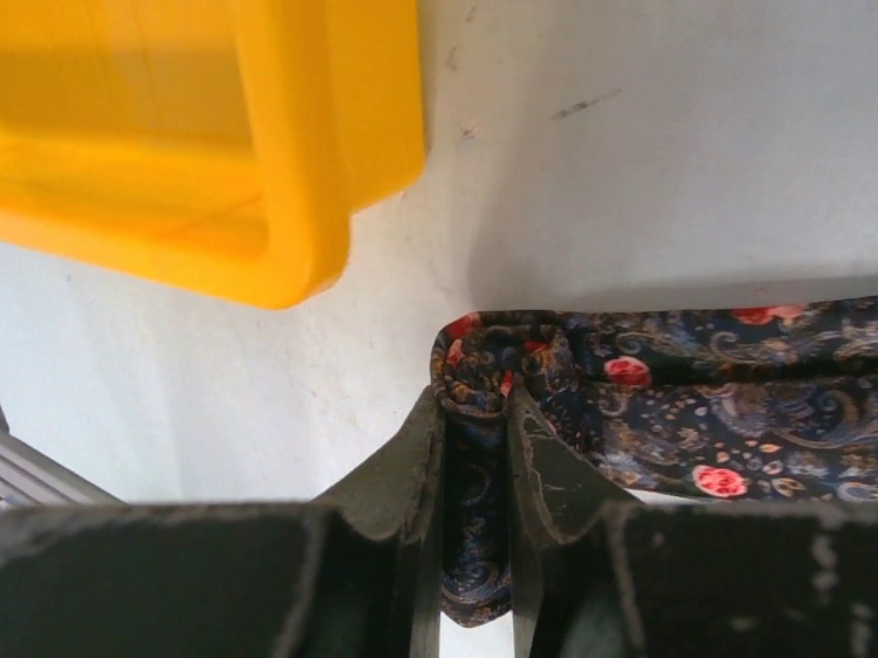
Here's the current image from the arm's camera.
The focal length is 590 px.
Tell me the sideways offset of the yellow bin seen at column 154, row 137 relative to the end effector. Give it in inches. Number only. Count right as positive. -4.6
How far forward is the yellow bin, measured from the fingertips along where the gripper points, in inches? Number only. 4.1
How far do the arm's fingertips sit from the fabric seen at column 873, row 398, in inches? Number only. 3.4
